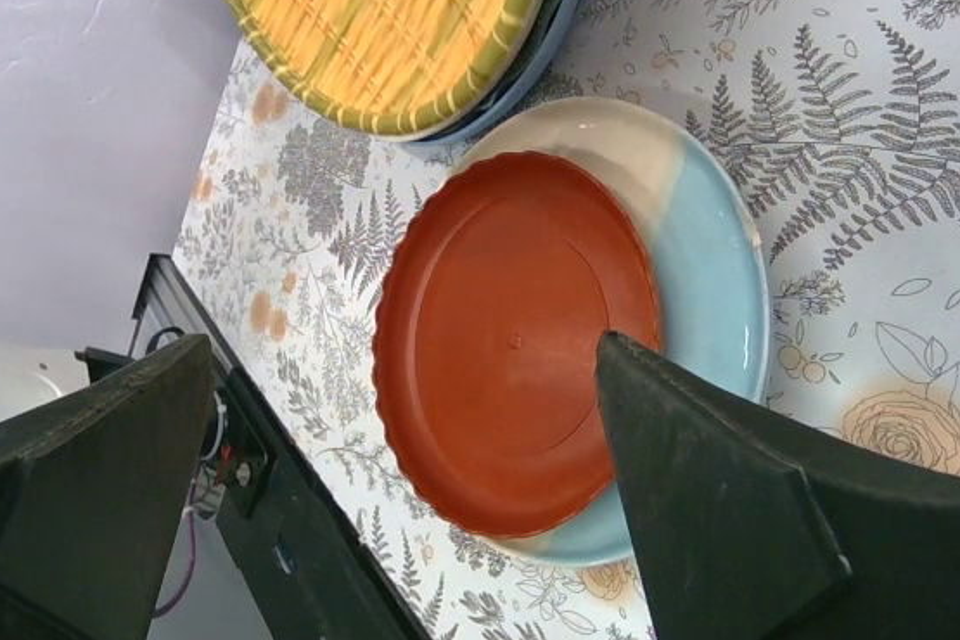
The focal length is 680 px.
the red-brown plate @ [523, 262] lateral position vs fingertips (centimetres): right 5.5
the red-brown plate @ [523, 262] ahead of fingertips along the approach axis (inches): 5.0
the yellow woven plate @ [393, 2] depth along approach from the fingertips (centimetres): 15.3
